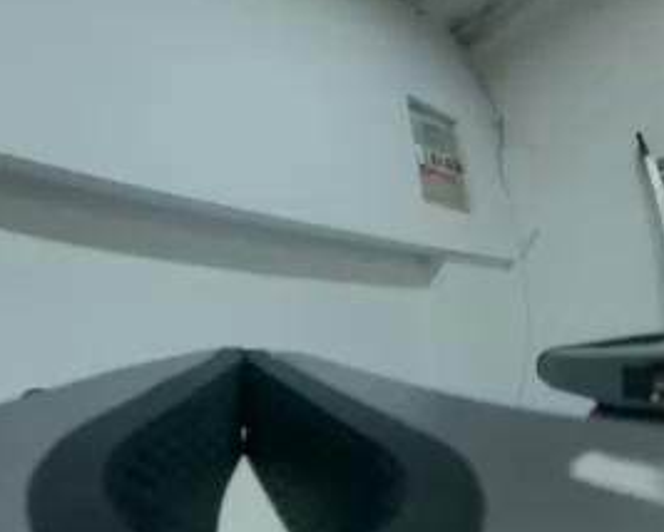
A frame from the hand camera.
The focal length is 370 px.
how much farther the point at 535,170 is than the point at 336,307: 0.5 metres.
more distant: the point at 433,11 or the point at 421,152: The point at 433,11.
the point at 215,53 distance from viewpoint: 0.8 metres.
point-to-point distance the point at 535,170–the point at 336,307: 1.2 metres.
